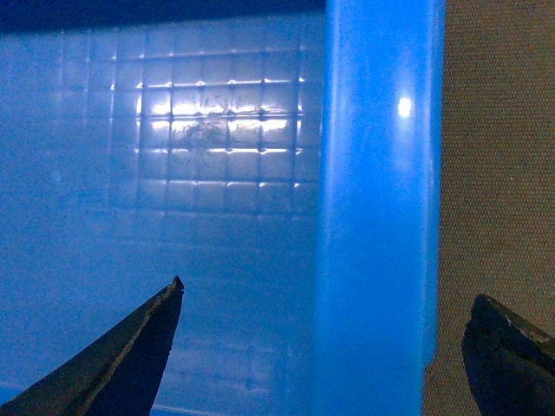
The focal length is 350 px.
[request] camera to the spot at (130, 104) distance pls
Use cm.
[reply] about 23.1 cm
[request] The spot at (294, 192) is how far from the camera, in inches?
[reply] about 8.1 in
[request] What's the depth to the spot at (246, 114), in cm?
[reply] about 21.5 cm
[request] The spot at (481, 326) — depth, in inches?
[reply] about 3.5 in
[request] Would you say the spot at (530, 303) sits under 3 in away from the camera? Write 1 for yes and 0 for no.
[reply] 0
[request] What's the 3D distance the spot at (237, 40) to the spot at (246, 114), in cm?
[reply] about 4.8 cm
